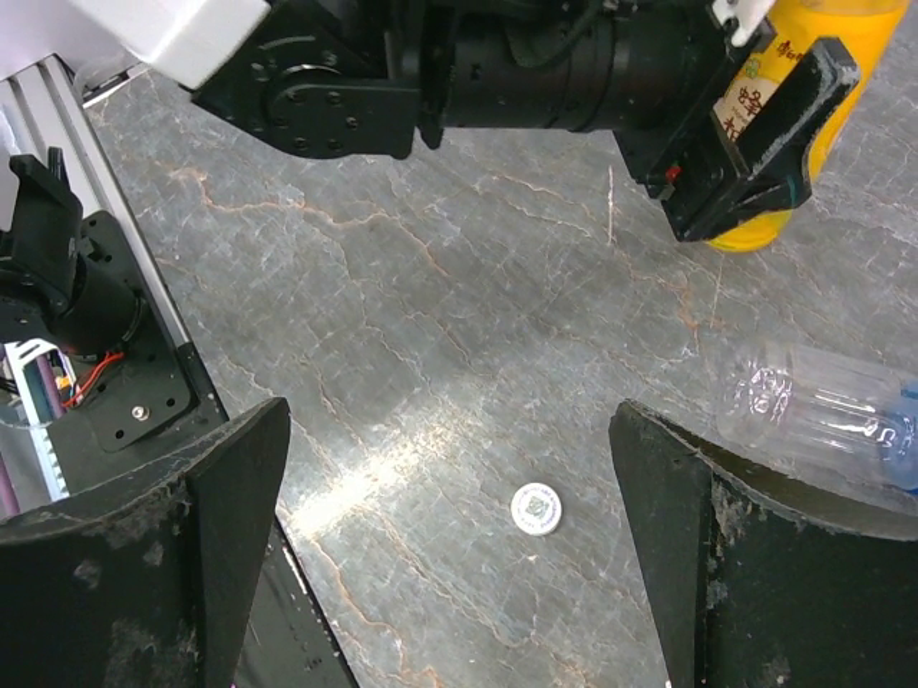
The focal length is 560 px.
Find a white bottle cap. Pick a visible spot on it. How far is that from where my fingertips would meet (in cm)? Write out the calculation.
Where the fingertips would meet: at (448, 412), depth ≈ 14.9 cm
White bottle cap: at (535, 508), depth ≈ 33.3 cm
Forward = object depth − fingertip depth = 33.3 − 14.9 = 18.4 cm
Right of the fingertips ≈ 4.9 cm
Down from the fingertips ≈ 7.8 cm
Straight-line distance = √(forward² + right² + down²) = √(18.4² + 4.9² + 7.8²) = 20.6 cm
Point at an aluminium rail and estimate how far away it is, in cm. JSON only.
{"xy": [121, 207], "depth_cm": 46.5}
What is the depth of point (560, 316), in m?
0.385
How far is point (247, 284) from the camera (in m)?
0.425
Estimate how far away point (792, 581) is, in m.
0.071
